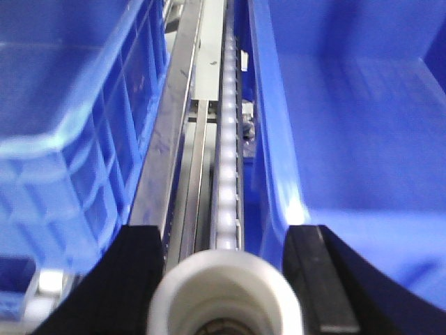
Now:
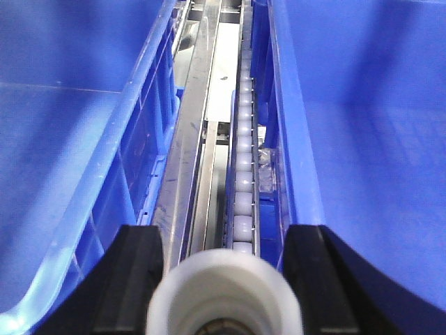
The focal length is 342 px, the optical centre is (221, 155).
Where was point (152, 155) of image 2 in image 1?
[147, 96]
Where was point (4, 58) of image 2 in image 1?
[9, 18]
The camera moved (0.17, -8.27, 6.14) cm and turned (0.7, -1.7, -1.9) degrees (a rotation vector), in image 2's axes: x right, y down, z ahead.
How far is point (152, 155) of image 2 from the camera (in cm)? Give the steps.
Same point in image 1: (147, 96)
Lens distortion: small
With the camera's turn undone = (147, 96) rotated by (-0.7, 1.7, 1.9) degrees = (160, 98)
Disparity in y = 98 - 155 = -57 px
Pixels from centre = 98 - 155 = -57 px
Depth = (focal length * move down - pixels from centre * move ahead) / disparity = (342 * (-8.27) - (-57) * 6.14) / (-57) = (-2828.34 - (-349.98)) / (-57) = -2478.36 / (-57) = 43.5 cm
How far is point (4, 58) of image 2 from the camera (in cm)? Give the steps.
Same point in image 1: (9, 18)
Lens distortion: small
With the camera's turn undone = (9, 18) rotated by (-0.7, 1.7, 1.9) degrees = (28, 19)
Disparity in y = 19 - 58 = -39 px
Pixels from centre = 19 - 155 = -136 px
Depth = (focal length * move down - pixels from centre * move ahead) / disparity = (342 * (-8.27) - (-136) * 6.14) / (-39) = (-2828.34 - (-835.04)) / (-39) = -1993.3 / (-39) = 51.1 cm
